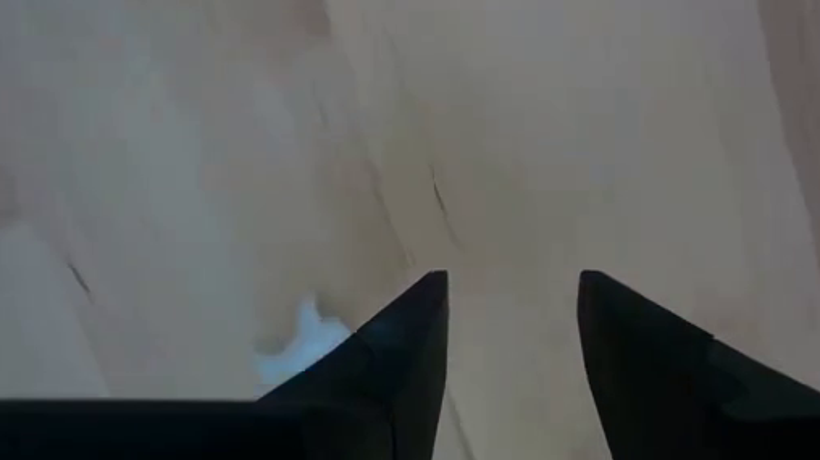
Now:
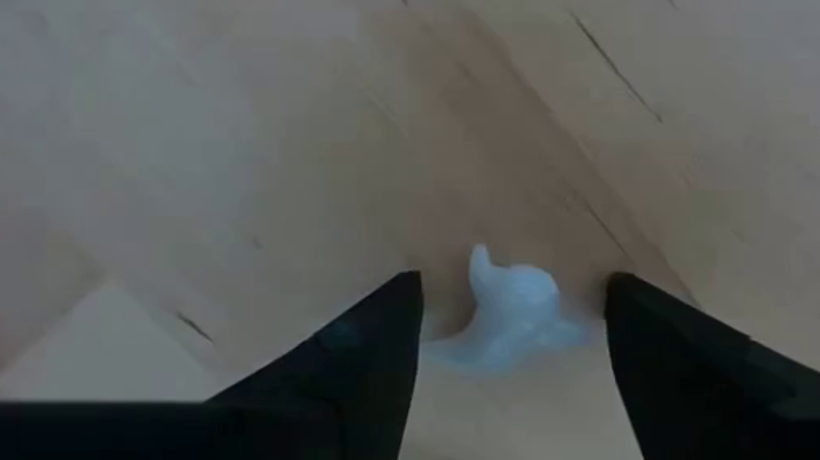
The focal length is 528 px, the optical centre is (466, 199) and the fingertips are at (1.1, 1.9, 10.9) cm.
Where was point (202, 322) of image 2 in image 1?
[87, 276]
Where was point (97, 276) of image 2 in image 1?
[12, 217]
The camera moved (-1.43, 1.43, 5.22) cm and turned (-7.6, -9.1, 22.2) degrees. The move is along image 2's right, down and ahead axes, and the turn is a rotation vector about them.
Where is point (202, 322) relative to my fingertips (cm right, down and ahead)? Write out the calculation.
Match in image 1: (87, 276)
Lens distortion: too large to triangulate
Depth ~ 10.9 cm
Right of the camera = (x - centre x) * depth / focal length = (202 - 466) * 10.9 / 528 = -5.5 cm
Down from the camera = (y - centre y) * depth / focal length = (322 - 199) * 10.9 / 528 = 2.5 cm
From the fingertips = (right, down, depth) - fingertips = (-5.5, 2.5, 10.9) - (1.1, 1.9, 10.9) = (-6.6, 0.6, 0.0) cm
Would the fingertips close on that exact spot? no
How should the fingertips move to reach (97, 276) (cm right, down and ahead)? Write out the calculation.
Match in image 1: (12, 217)
Lens distortion: small
Without the rotation = (12, 217) rotated by (7.6, 9.1, -22.2) degrees = (167, 286)
Disparity in x = 167 - 97 = 70 px
Pixels from centre = 167 - 466 = -299 px
Depth = (focal length * move right - pixels from centre * move ahead) / disparity = (528 * (-1.43) - (-299) * 5.22) / 70 = (-755.04 - (-1560.78)) / 70 = 805.74 / 70 = 11.5 cm
Right of the camera = (x - centre x) * depth / focal length = (97 - 466) * 11.5 / 528 = -8.0 cm
Down from the camera = (y - centre y) * depth / focal length = (276 - 199) * 11.5 / 528 = 1.7 cm
From the fingertips = (right, down, depth) - fingertips = (-8.0, 1.7, 11.5) - (1.1, 1.9, 10.9) = (-9.1, -0.2, 0.6) cm
Would the fingertips close on that exact spot? no
